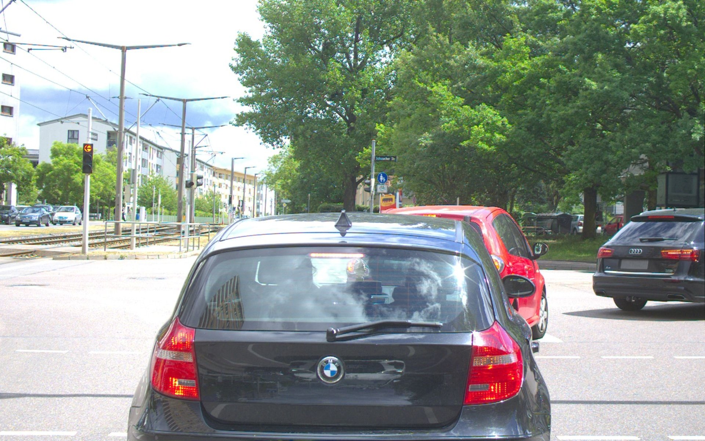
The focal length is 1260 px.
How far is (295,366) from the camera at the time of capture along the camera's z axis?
15.1ft

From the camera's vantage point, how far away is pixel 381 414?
4.51 m

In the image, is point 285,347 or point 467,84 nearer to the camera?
point 285,347

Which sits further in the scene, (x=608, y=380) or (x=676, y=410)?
(x=608, y=380)

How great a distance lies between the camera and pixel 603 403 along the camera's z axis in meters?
9.39

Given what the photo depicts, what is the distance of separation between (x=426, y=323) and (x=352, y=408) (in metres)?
0.49

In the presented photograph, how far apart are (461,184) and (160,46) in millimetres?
19804

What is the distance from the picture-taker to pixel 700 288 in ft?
52.8

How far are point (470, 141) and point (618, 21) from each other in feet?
36.8

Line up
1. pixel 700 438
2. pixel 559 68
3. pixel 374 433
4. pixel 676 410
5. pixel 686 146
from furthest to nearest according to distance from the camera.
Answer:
pixel 559 68, pixel 686 146, pixel 676 410, pixel 700 438, pixel 374 433

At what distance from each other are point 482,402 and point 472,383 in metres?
0.08

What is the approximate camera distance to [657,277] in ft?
53.8

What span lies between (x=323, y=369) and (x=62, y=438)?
380 centimetres

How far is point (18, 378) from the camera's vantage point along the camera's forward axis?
10403mm

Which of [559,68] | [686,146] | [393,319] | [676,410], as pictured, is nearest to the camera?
[393,319]

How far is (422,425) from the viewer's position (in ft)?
14.7

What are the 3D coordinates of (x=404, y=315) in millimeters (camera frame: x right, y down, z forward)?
(222, 400, 5098)

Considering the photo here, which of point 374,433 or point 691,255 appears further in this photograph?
point 691,255

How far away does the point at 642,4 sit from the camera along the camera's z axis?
142ft

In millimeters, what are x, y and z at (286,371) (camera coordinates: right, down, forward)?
(-227, 555, 4520)

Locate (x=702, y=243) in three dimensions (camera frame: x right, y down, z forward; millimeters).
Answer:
(4530, 356, 16187)

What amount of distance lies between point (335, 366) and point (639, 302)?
1287 centimetres

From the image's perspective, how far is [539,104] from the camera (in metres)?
44.6
